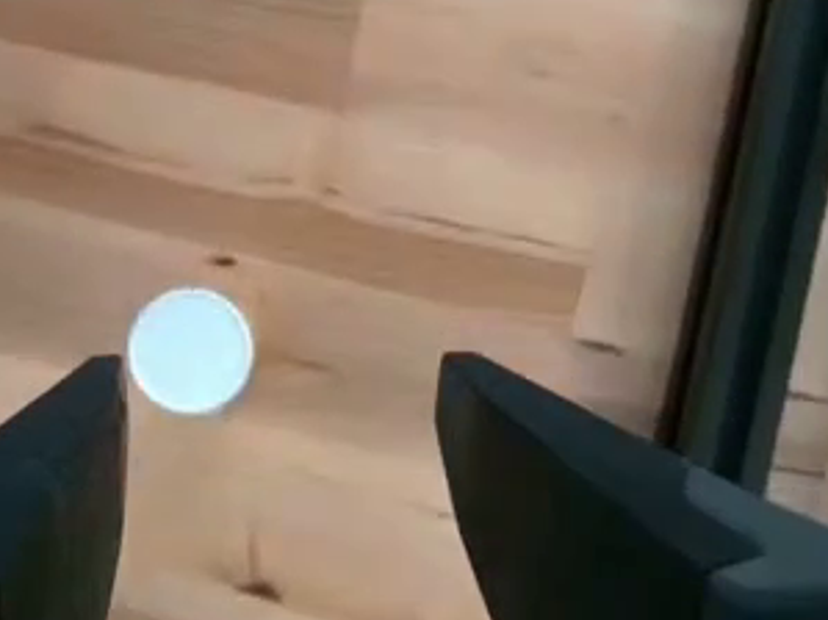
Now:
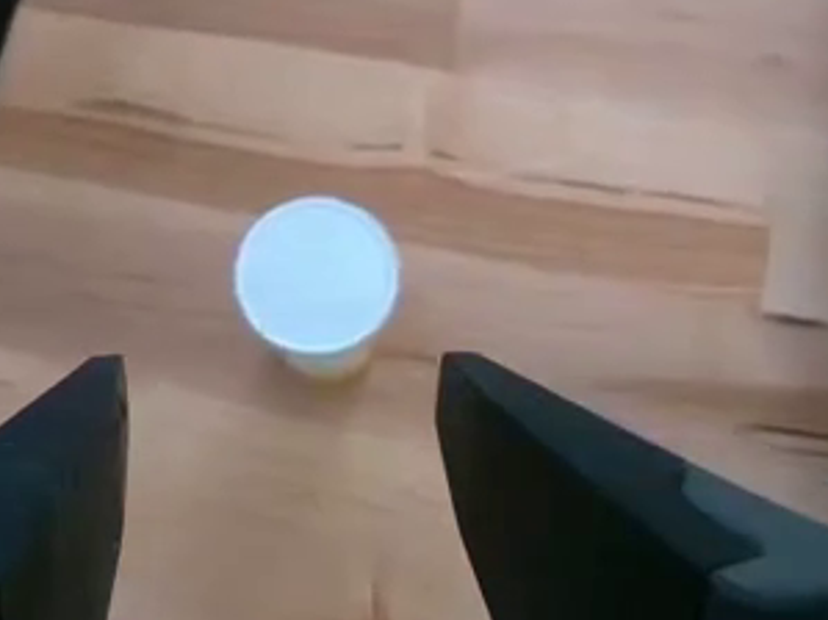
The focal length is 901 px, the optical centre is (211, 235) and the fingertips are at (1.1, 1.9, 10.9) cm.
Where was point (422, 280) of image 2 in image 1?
[302, 299]
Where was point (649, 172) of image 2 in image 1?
[497, 214]
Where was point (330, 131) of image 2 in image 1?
[233, 163]
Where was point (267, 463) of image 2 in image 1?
[170, 441]
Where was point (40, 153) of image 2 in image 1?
out of view
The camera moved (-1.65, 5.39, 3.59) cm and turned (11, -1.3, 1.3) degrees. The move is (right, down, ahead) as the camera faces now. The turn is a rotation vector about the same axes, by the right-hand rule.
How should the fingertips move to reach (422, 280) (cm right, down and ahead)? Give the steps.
Match in image 1: (302, 299)
Lens distortion: small
With the camera's turn undone = (302, 299) rotated by (-11, 1.3, -1.3) degrees = (330, 475)
Shift in y = 475 − 280 = 195 px
Pixels from centre = 475 − 235 = 240 px
Depth = (focal length × move down − pixels from centre × move ahead) / shift = (901 × 5.39 − 240 × 3.59) / 195 = (4856.39 − 861.6) / 195 = 3994.79 / 195 = 20.5 cm
Right of the camera = (x − centre x) × depth / focal length = (422 − 211) × 20.5 / 901 = 4.8 cm
Down from the camera = (y − centre y) × depth / focal length = (280 − 235) × 20.5 / 901 = 1.0 cm
From the fingertips = (right, down, depth) − fingertips = (4.8, 1.0, 20.5) − (1.1, 1.9, 10.9) = (3.7, -0.9, 9.6) cm
Between the fingers? no
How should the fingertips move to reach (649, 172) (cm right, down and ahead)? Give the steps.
Match in image 1: (497, 214)
Lens distortion: small
With the camera's turn undone = (497, 214) rotated by (-11, 1.3, -1.3) degrees = (525, 382)
Shift in y = 382 − 172 = 210 px
Pixels from centre = 382 − 235 = 147 px
Depth = (focal length × move down − pixels from centre × move ahead) / shift = (901 × 5.39 − 147 × 3.59) / 210 = (4856.39 − 527.73) / 210 = 4328.66 / 210 = 20.6 cm
Right of the camera = (x − centre x) × depth / focal length = (649 − 211) × 20.6 / 901 = 10.0 cm
Down from the camera = (y − centre y) × depth / focal length = (172 − 235) × 20.6 / 901 = -1.4 cm
From the fingertips = (right, down, depth) − fingertips = (10.0, -1.4, 20.6) − (1.1, 1.9, 10.9) = (8.9, -3.3, 9.7) cm
Between the fingers? no
